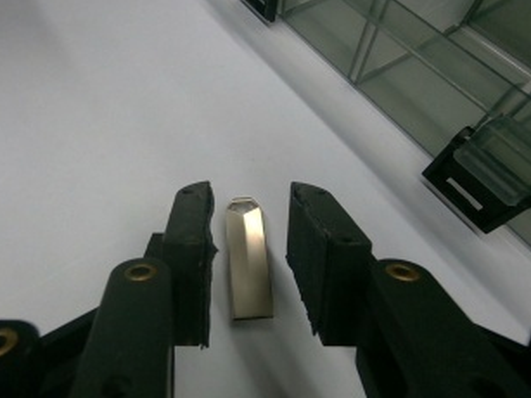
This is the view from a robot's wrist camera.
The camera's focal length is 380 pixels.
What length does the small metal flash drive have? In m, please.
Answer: About 0.038 meters
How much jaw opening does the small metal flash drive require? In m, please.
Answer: About 0.012 meters
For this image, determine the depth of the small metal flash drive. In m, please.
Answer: About 0.116 meters
